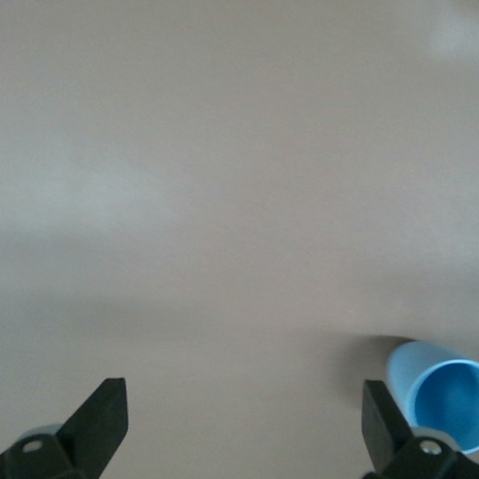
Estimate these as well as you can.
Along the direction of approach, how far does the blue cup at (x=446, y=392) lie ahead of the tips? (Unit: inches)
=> ~8.0 inches.
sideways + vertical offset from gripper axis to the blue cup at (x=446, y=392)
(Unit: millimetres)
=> 176 millimetres to the right; 88 millimetres down.
